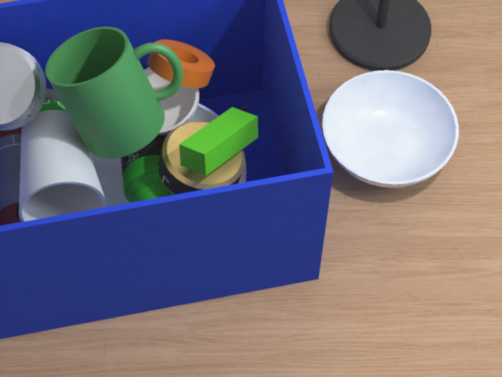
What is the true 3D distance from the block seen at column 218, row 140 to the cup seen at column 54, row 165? 0.16 m.
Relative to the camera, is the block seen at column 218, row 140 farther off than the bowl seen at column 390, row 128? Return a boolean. False
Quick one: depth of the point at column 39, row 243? 1.15 m.
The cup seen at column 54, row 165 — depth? 1.20 m.
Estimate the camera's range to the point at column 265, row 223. 1.21 m.
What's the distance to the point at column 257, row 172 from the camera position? 1.41 m.
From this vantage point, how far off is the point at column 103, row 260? 1.20 m.
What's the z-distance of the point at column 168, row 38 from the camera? 1.35 m.
